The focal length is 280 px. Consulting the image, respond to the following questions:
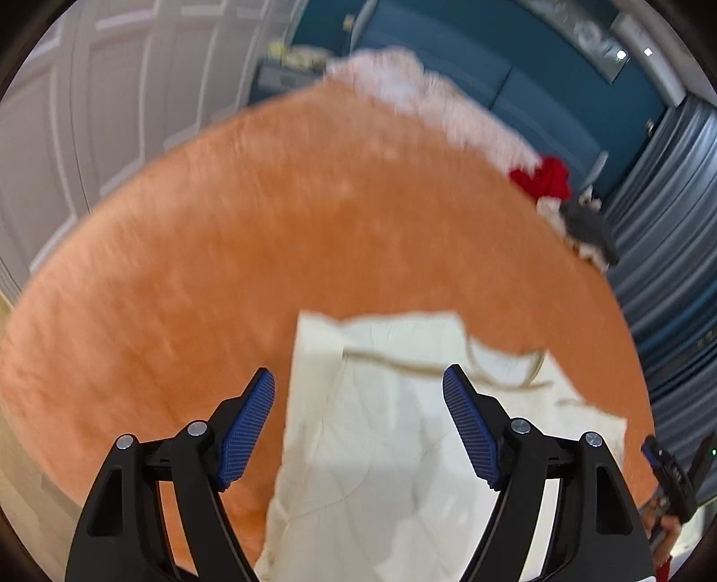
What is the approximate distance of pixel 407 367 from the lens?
26.9cm

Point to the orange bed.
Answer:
[278,233]

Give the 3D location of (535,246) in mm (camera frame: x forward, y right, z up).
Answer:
(723, 539, 168)

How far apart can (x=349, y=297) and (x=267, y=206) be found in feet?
0.576

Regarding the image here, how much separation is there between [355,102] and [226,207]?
2.843 ft

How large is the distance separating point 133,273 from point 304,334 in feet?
0.656

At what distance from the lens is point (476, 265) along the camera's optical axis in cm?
49.2

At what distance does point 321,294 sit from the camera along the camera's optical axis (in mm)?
311

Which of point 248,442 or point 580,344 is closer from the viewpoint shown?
point 248,442

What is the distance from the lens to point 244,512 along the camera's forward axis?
15.5 cm

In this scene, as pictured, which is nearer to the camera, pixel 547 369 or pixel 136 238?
pixel 136 238

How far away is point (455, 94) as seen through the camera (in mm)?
1096

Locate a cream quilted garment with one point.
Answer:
(395, 430)

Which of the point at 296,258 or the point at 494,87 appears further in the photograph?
the point at 494,87

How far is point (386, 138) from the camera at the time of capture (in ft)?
2.361

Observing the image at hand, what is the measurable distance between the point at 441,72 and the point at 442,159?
3.138ft

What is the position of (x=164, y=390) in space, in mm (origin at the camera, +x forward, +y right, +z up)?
(181, -164, -75)

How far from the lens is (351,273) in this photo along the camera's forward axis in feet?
1.153

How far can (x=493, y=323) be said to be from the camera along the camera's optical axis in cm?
41.4
